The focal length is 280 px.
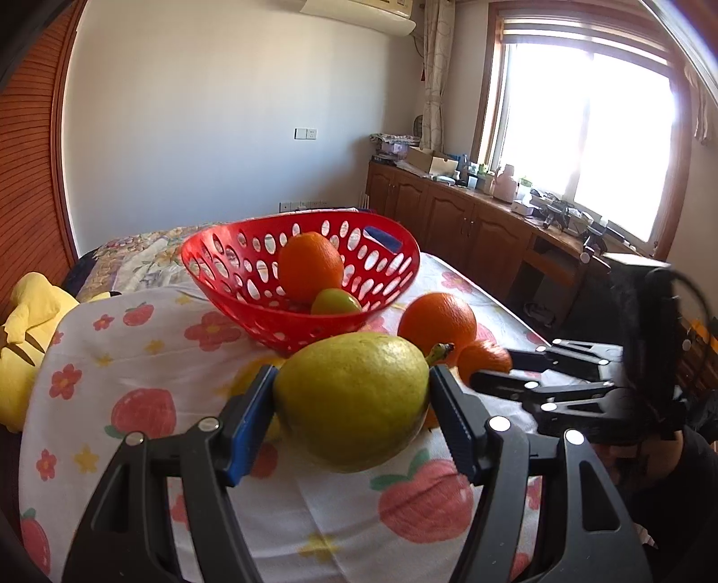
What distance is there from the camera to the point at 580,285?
0.607 m

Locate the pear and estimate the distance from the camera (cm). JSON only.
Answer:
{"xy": [352, 399], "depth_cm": 8.2}

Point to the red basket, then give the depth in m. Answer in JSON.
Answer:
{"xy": [225, 265], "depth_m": 0.294}

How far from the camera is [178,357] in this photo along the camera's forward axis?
0.783 feet

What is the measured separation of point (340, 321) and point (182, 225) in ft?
6.855

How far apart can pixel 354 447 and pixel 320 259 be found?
9.47 inches

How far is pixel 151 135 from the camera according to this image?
1.231 m

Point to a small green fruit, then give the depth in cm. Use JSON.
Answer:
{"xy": [335, 302], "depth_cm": 27.8}

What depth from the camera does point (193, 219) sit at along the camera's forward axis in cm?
175.5

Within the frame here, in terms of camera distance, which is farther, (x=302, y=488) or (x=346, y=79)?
(x=346, y=79)

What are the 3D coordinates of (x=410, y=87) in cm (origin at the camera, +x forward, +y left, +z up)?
(186.2, -47.4, 184.2)

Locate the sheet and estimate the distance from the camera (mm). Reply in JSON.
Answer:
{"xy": [135, 350], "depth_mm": 229}

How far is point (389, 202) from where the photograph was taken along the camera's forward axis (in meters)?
2.063

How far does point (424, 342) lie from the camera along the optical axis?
0.773 feet

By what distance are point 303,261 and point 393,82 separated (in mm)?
2348

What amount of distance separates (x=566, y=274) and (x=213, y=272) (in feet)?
4.329

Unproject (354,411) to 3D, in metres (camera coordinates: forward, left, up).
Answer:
(0.081, 0.001, -0.036)

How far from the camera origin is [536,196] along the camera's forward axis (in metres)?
1.348

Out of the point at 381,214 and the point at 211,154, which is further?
the point at 381,214

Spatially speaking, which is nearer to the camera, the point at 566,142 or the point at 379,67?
the point at 566,142

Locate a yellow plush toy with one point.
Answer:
(32, 323)

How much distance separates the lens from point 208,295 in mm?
188
